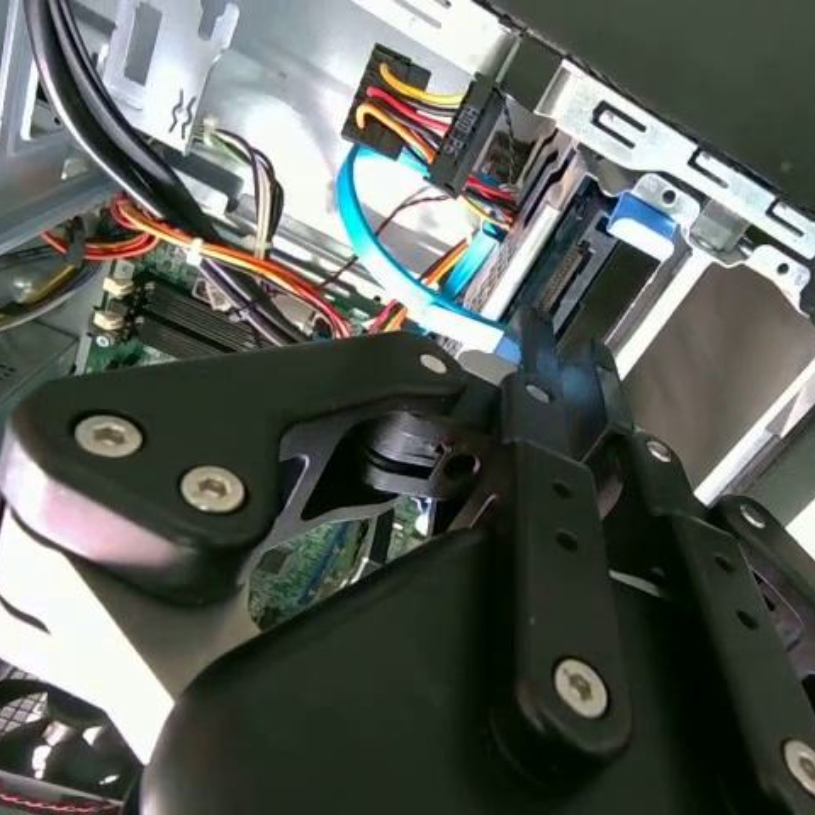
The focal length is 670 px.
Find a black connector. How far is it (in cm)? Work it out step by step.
Location: (472, 126)
Edge pixels: (443, 189), (495, 82)
Apparent size = sqrt((495 - 443)**2 + (189 - 82)**2) = 119 px
Real size ~ 2.4 cm
Distance from the camera = focal length * real size / apparent size = 670 * 2.4 / 119 = 13.5 cm
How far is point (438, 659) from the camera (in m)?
0.069
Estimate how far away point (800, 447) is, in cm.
18.0
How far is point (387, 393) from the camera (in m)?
0.101
